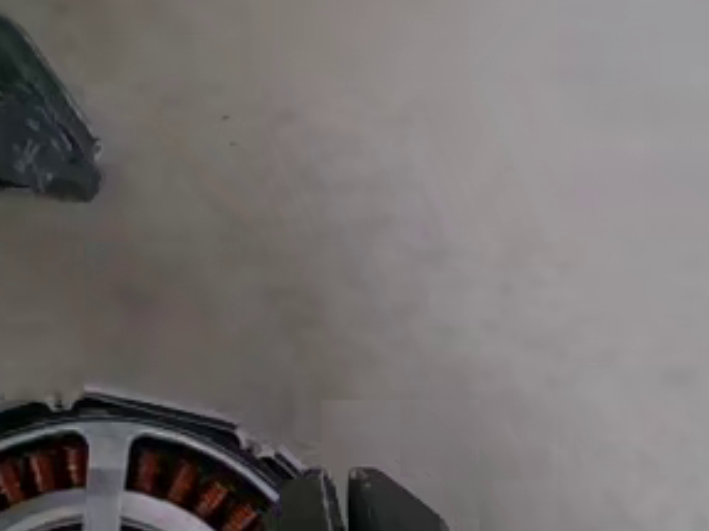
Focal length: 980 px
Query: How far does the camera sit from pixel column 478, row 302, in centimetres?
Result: Close to 22.8 centimetres.
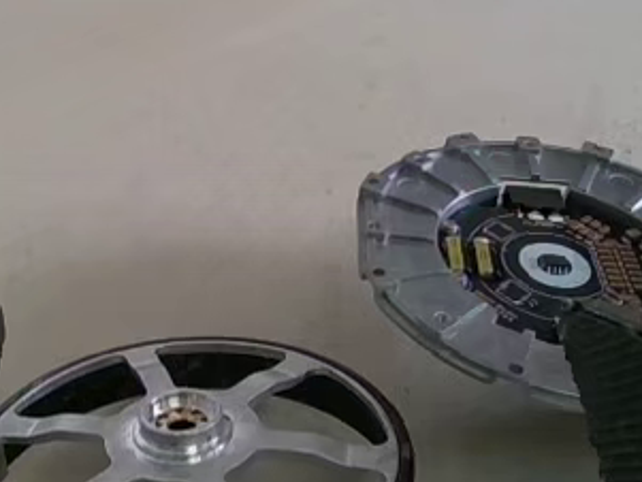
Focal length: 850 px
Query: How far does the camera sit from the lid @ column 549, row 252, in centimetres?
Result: Close to 19.7 centimetres.
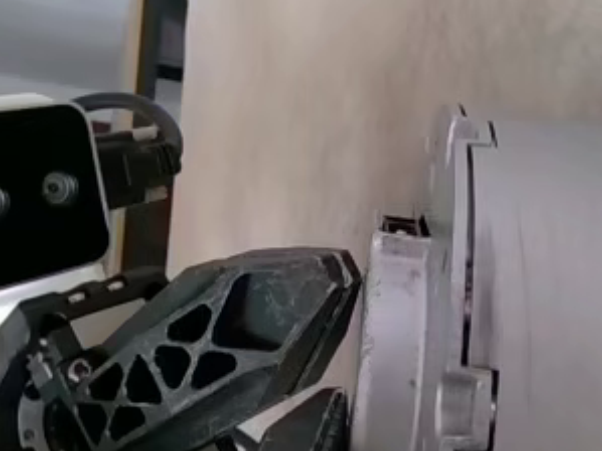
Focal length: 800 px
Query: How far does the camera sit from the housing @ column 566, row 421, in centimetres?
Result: Close to 6.9 centimetres.
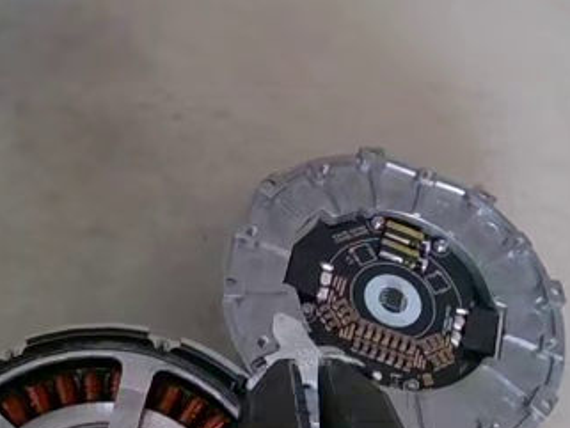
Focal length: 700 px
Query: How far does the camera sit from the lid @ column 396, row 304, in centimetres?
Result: Close to 18.1 centimetres.
